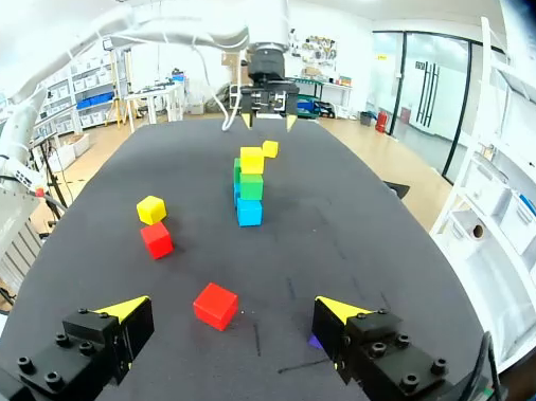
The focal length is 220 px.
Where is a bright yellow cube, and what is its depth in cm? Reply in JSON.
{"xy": [270, 147], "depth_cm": 49.0}
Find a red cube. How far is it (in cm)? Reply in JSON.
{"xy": [155, 235], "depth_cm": 25.5}
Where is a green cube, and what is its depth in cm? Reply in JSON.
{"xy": [251, 182], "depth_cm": 29.4}
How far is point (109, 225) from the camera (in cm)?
31.2
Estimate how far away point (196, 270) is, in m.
0.256
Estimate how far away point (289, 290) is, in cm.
23.5
